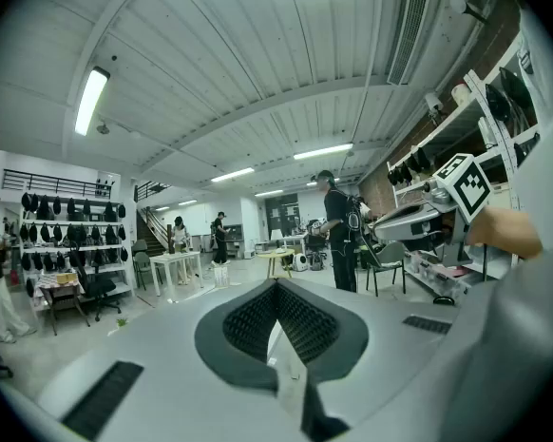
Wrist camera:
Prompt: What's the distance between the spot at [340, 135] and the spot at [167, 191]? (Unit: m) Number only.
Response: 6.06

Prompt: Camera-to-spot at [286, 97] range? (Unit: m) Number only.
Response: 1.52

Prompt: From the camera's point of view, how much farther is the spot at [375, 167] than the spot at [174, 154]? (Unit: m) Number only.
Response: 1.59

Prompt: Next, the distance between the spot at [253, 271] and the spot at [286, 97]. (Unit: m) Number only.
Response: 3.80

